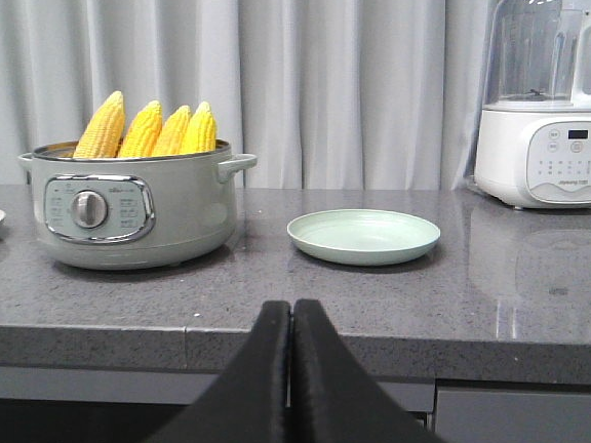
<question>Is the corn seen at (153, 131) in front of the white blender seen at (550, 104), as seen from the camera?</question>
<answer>yes</answer>
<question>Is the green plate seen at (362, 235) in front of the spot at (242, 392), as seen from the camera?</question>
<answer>no</answer>
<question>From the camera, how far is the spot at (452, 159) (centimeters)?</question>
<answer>about 102.4 cm</answer>
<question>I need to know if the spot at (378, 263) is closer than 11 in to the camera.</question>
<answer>no</answer>
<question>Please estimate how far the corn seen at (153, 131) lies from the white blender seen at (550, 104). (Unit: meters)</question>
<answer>about 0.617 m</answer>
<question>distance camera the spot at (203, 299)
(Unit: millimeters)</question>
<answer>about 516 mm</answer>
